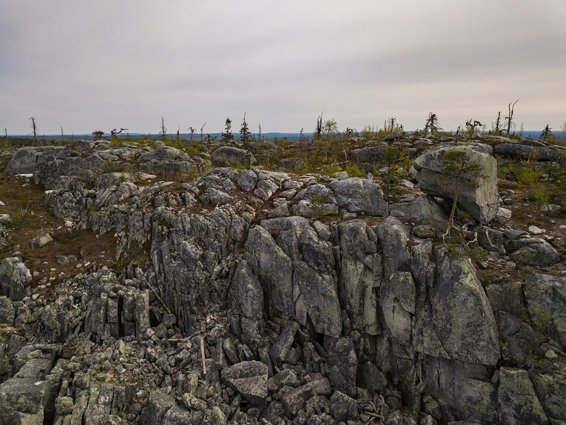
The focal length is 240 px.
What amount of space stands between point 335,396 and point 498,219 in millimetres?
15173

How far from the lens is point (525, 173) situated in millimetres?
18797

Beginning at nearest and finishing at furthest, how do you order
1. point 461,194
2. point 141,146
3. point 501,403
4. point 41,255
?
point 501,403 → point 461,194 → point 41,255 → point 141,146

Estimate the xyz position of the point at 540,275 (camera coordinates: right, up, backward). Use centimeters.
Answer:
(1224, -302, -1129)

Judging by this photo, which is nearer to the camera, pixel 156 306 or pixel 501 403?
pixel 501 403

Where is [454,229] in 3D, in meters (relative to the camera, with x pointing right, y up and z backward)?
(10.07, -1.01, -13.93)

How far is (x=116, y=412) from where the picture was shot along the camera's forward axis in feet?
34.6

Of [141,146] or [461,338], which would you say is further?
[141,146]

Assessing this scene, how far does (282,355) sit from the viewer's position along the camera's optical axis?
13141 millimetres

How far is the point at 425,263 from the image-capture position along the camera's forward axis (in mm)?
12602

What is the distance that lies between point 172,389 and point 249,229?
960 cm

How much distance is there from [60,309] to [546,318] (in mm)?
25657

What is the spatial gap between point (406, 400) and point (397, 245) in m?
7.99

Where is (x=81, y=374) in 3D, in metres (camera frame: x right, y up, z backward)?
(-9.73, -7.82, -11.48)

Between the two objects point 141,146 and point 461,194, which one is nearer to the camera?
point 461,194

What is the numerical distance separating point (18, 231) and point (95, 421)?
1896cm

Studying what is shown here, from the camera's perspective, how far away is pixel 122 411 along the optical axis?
10.7 metres

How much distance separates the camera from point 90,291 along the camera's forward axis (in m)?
15.6

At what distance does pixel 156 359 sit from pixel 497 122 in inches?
2367

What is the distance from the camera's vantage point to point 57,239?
65.0ft

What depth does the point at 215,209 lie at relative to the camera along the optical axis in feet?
58.7

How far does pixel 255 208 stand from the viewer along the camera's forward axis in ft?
61.1

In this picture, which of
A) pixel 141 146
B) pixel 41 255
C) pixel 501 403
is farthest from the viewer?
pixel 141 146
